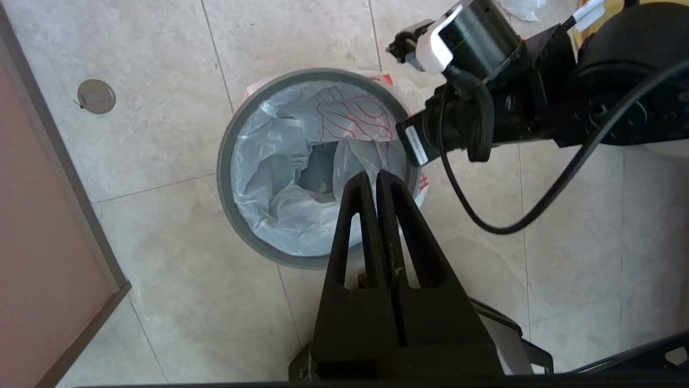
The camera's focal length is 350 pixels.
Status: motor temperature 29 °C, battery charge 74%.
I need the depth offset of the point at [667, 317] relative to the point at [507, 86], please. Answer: Approx. 78.4 centimetres
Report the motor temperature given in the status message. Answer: The motor temperature is 29 °C.
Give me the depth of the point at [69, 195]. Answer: Approx. 62.1 centimetres
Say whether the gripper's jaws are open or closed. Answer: The gripper's jaws are closed or very nearly closed, with their tips together.
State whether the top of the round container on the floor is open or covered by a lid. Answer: The top of the round container is open, with no lid on it.
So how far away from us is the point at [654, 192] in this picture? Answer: Approx. 92.5 centimetres
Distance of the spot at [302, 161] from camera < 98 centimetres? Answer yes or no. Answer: Yes
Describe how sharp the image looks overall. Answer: The image is slightly soft and hazy, but the main objects are clear enough to make out.
